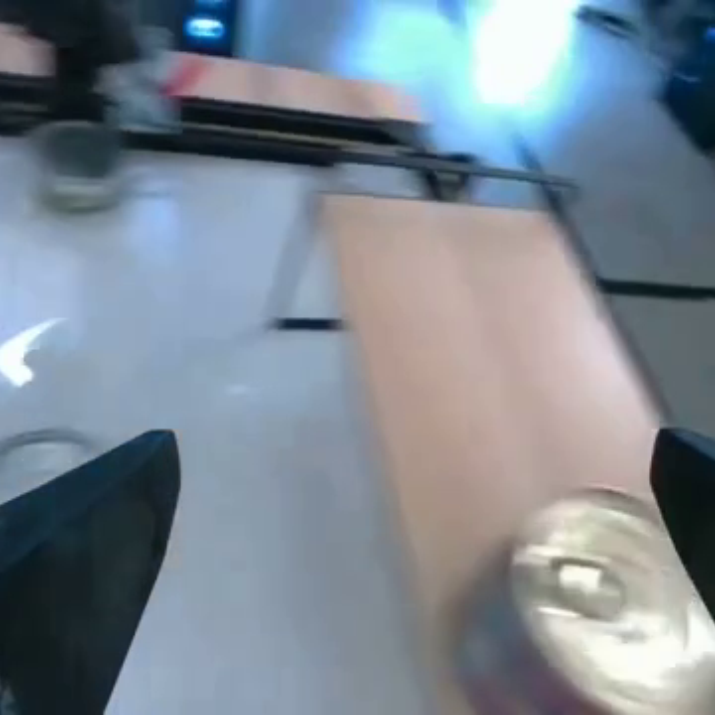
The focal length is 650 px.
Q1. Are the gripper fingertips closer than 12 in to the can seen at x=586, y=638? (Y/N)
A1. Y

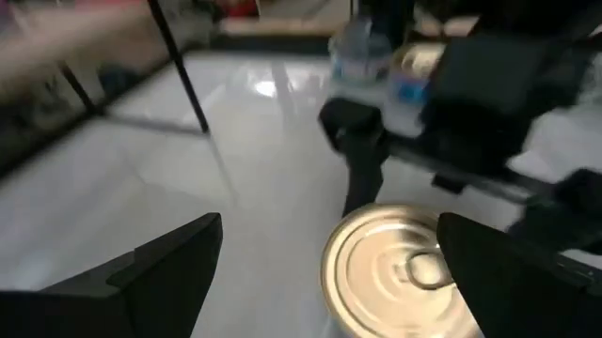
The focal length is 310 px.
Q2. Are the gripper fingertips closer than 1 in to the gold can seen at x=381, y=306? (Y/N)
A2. N

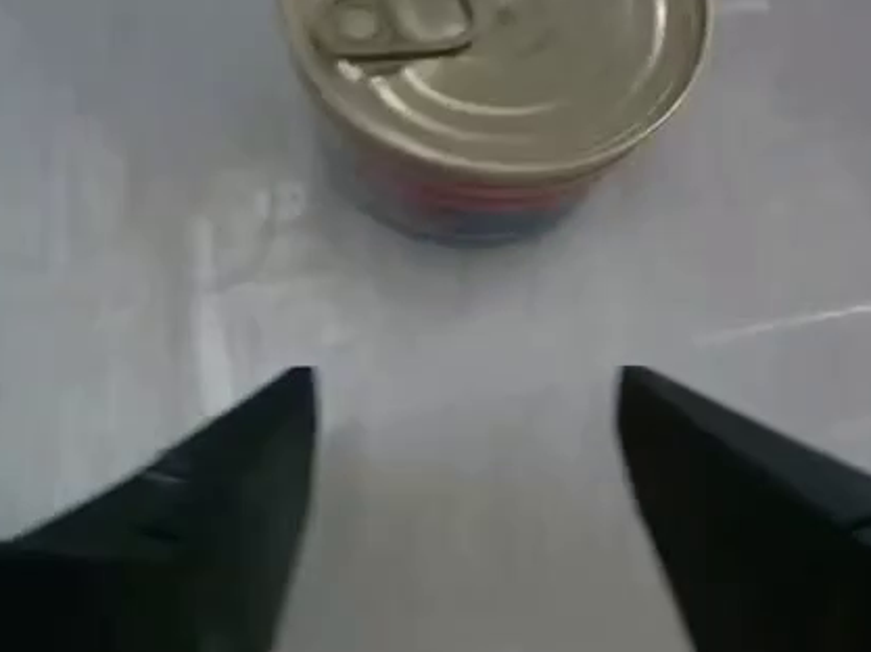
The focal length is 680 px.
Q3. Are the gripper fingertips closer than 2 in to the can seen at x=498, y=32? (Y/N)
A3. N

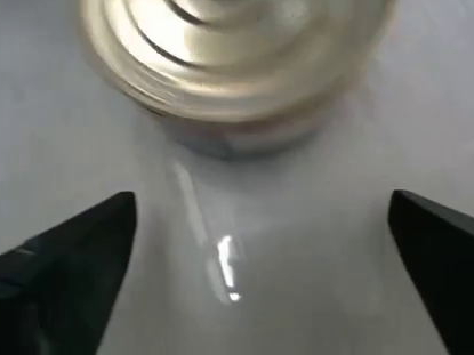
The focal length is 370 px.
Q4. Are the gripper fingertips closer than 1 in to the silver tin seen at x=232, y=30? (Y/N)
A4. N

